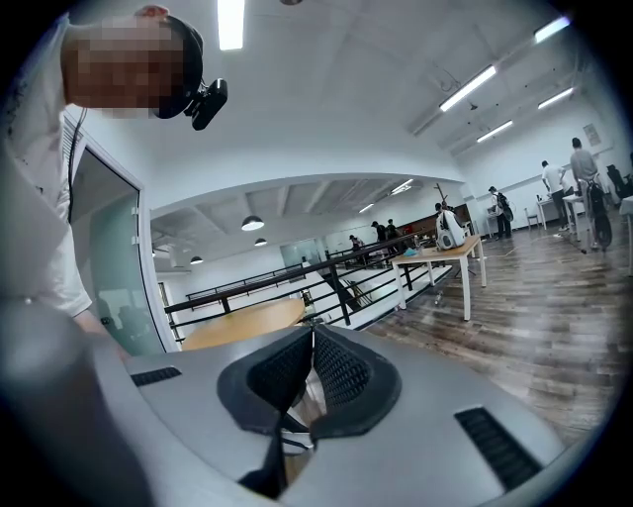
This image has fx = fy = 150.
Which is closest to the camera between the spot at (x=345, y=223) and the spot at (x=252, y=175)?
It's the spot at (x=252, y=175).
How much is the distance from the spot at (x=256, y=326) to the spot at (x=270, y=171) in feet? A rough figure will do.
Just about 6 feet.
The spot at (x=256, y=326) — depth in feet? A rough figure will do.
Looks like 3 feet.
Distance from the spot at (x=345, y=223) to the spot at (x=252, y=175) in feet? A rough figure will do.
It comes to 18 feet.
Out of the spot at (x=270, y=171) and the spot at (x=454, y=239), which is closer in?
The spot at (x=454, y=239) is closer.
